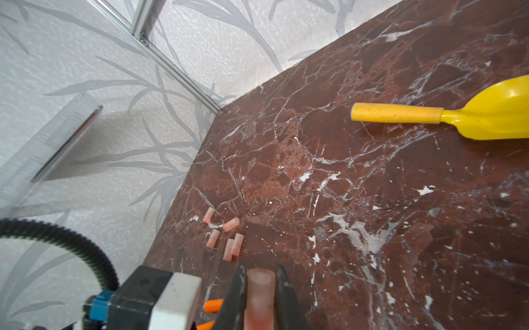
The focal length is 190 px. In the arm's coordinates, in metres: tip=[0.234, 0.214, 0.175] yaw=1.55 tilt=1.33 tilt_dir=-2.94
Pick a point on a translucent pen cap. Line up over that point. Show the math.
Translucent pen cap: pixel (260, 288)
Spot straight below the gripper: (256, 272)
Error right in the image ≈ 0.004 m
Error up in the image ≈ -0.007 m
Image right, in the arm's axes = (cos(yaw), sin(yaw)) = (cos(1.55), sin(1.55)) = (0.021, 1.000)
Image up, in the arm's axes = (-sin(yaw), cos(yaw)) = (-1.000, 0.021)
Move = error right * image right + error up * image up = 0.004 * (0.021, 1.000) + (-0.007) * (-1.000, 0.021) = (0.007, 0.004) m
Target = tip + move = (0.234, 0.214) + (0.007, 0.004) = (0.241, 0.218) m
Distance to move = sqrt(0.007^2 + 0.004^2) = 0.008 m
Lined up before the move (within 0.02 m)? 0.008 < 0.02, so yes
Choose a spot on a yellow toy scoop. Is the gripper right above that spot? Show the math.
Yellow toy scoop: pixel (458, 114)
Spot straight below the gripper: (256, 272)
Error right in the image ≈ 0.164 m
Error up in the image ≈ 0.150 m
Image right, in the arm's axes = (cos(yaw), sin(yaw)) = (cos(1.55), sin(1.55)) = (0.021, 1.000)
Image up, in the arm's axes = (-sin(yaw), cos(yaw)) = (-1.000, 0.021)
Move = error right * image right + error up * image up = 0.164 * (0.021, 1.000) + 0.150 * (-1.000, 0.021) = (-0.147, 0.167) m
Target = tip + move = (0.234, 0.214) + (-0.147, 0.167) = (0.087, 0.381) m
Distance to move = sqrt((-0.147)^2 + 0.167^2) = 0.222 m
Lined up (within 0.02 m)? 0.222 >= 0.02, so no
